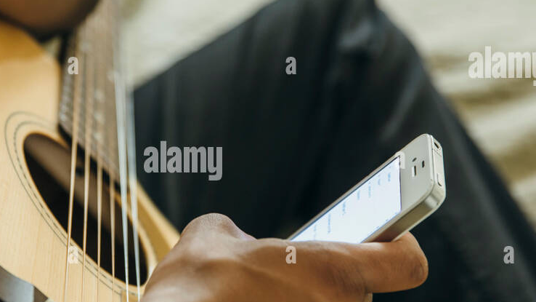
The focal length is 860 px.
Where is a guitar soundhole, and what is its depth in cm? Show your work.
Position in the image: (56, 199)
Edge pixels: (29, 135), (142, 282)
Apparent size = sqrt((142 - 29)^2 + (282 - 135)^2) = 185 px
Real size: about 11.2 cm
Distance = focal length * real size / apparent size = 860 * 11.2 / 185 = 52.1 cm
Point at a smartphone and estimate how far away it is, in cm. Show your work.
Position in the image: (384, 199)
Edge pixels: (293, 240), (443, 162)
Apparent size = sqrt((443 - 293)^2 + (240 - 162)^2) = 169 px
Real size: about 8.2 cm
Distance = focal length * real size / apparent size = 860 * 8.2 / 169 = 41.7 cm
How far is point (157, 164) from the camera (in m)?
0.686
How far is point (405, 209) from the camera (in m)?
0.402
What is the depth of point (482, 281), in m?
0.609
